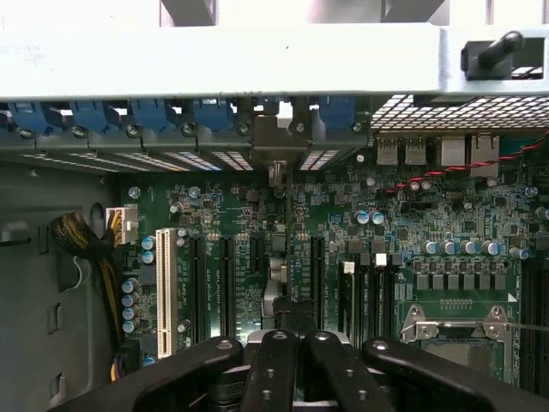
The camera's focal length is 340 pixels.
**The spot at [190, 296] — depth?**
23cm.

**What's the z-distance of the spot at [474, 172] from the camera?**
20cm.

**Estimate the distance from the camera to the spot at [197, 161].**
17cm.

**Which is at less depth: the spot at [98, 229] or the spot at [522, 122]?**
The spot at [522, 122].

